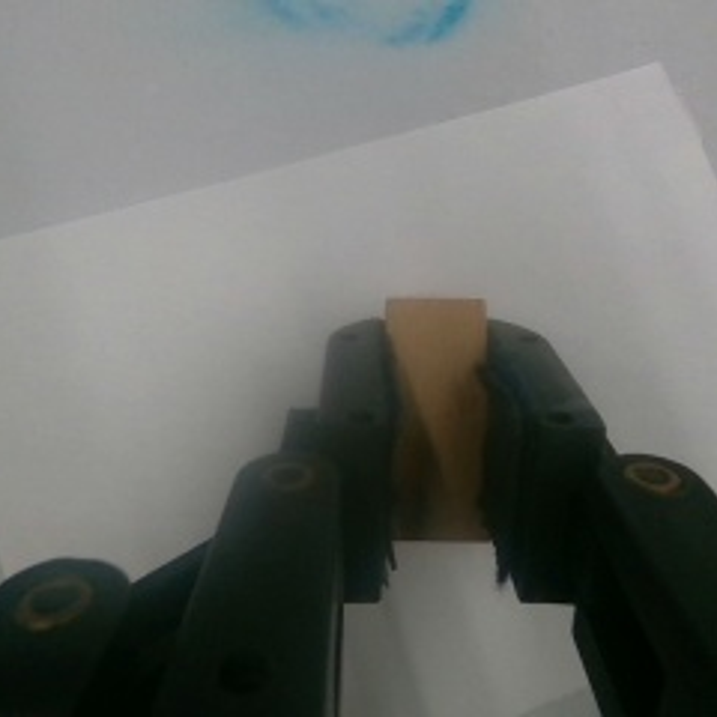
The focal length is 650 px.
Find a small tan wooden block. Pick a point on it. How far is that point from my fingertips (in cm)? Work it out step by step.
Where the fingertips would meet: at (429, 396), depth: about 11.2 cm
Small tan wooden block: at (434, 324), depth: about 9.4 cm
Ahead = object depth - fingertip depth = 9.4 - 11.2 = -1.8 cm
Right of the fingertips: about -0.1 cm
Down from the fingertips: about -1.1 cm
Distance = sqrt(ahead^2 + right^2 + down^2) = sqrt((-1.8)^2 + (-0.1)^2 + (-1.1)^2) = 2.1 cm
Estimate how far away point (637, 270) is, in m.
0.126
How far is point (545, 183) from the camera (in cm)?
12.8
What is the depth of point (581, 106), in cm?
13.3
